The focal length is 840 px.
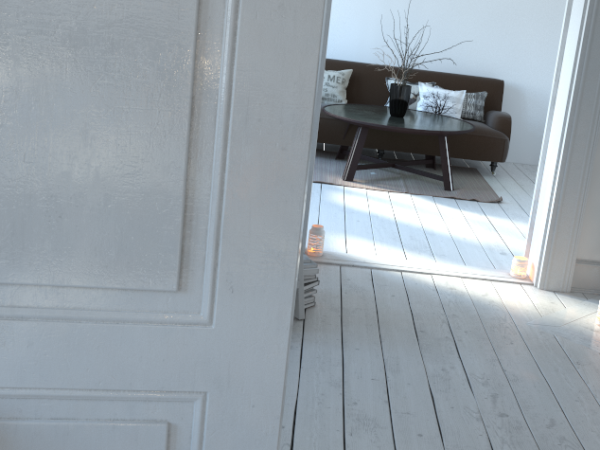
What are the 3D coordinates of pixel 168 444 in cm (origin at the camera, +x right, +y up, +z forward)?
(-21, -36, 141)

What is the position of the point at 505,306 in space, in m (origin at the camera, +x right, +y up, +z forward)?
(1.05, -0.41, 4.21)

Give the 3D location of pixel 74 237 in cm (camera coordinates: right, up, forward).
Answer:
(-34, -2, 128)

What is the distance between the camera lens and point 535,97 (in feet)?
27.0

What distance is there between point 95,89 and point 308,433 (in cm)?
185

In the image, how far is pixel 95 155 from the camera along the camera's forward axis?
1.25 m

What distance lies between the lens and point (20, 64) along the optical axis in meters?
1.21

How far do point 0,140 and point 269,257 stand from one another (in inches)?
16.8

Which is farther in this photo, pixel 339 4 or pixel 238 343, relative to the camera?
pixel 339 4

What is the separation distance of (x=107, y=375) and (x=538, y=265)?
357 centimetres

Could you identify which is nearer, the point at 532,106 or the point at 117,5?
the point at 117,5

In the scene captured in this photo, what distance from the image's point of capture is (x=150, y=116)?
4.09 ft

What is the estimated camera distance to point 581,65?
421cm

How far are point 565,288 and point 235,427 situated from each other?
11.4 feet

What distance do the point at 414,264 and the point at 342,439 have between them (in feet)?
6.61

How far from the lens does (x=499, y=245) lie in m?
5.31

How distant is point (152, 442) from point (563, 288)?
3.55 meters

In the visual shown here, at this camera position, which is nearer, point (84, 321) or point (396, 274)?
point (84, 321)

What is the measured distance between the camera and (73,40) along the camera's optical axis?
3.96ft

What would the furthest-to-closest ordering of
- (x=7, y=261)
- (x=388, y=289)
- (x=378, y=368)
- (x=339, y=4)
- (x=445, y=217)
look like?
1. (x=339, y=4)
2. (x=445, y=217)
3. (x=388, y=289)
4. (x=378, y=368)
5. (x=7, y=261)

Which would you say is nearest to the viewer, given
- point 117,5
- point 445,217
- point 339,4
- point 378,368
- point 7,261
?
point 117,5

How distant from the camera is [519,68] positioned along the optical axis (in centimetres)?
815

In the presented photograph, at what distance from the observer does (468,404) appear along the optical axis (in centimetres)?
313
